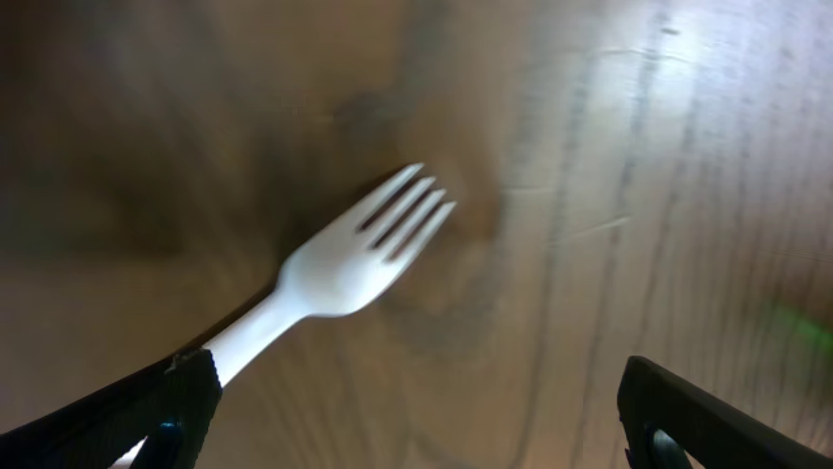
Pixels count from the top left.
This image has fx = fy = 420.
Depth of the fork at (345, 266) from the viewer in cm?
Answer:
Around 12.3 cm
The gripper should point straight at the fork at (345, 266). How far must it move in each in-plane direction in cm?
Answer:
Left by 2.0 cm / up by 1.1 cm
